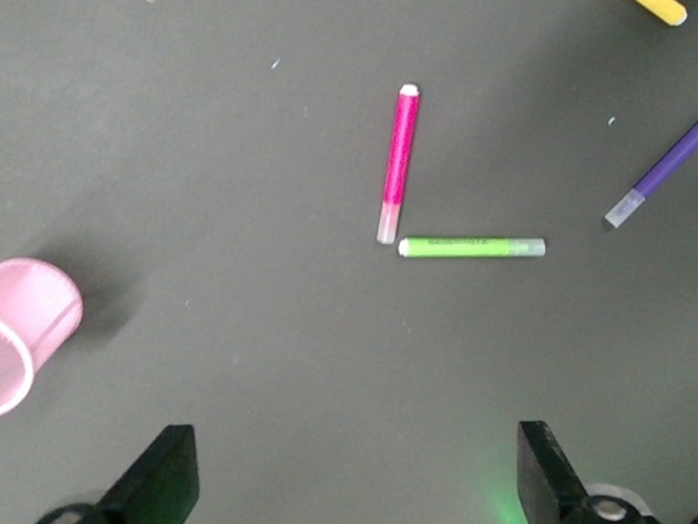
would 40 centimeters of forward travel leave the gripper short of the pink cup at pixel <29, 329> no
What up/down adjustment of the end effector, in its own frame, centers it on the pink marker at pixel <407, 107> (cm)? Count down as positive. -15.1
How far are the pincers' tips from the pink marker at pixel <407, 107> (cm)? 33.1
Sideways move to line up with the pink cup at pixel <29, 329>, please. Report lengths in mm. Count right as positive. -255
